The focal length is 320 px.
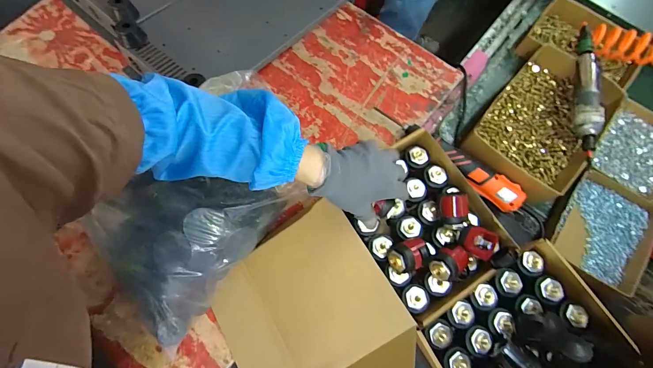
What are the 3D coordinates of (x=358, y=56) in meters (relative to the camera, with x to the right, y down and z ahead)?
(0.068, -0.268, 0.671)

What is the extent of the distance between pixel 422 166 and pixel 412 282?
0.630 ft

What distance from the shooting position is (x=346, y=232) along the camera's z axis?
0.51 meters

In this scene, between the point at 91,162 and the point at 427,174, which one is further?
the point at 427,174

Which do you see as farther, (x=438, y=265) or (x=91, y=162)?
(x=438, y=265)

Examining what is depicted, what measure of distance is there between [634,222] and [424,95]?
42.3 cm

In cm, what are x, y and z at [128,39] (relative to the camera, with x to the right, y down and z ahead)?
(-36.0, -26.4, 58.1)

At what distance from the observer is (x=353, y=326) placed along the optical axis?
0.47 metres

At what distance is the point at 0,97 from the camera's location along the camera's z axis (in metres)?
0.19

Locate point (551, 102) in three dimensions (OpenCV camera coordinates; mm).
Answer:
(445, -161, 632)

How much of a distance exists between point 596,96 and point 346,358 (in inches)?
23.59

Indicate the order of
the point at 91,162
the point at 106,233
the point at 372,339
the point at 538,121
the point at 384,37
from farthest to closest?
the point at 384,37, the point at 538,121, the point at 372,339, the point at 106,233, the point at 91,162

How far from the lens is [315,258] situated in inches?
20.50

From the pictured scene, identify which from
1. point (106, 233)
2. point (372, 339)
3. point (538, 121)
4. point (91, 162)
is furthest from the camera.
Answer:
point (538, 121)

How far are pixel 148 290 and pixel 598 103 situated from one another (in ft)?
2.48

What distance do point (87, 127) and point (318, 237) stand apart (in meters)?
0.35

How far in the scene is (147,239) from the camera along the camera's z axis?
400mm

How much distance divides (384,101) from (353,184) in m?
0.31

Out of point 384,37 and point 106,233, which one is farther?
point 384,37

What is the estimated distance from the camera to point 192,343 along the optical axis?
488mm

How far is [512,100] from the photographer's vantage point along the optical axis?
2.047ft

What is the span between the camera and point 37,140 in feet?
0.68

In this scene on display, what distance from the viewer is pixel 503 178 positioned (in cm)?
54.8
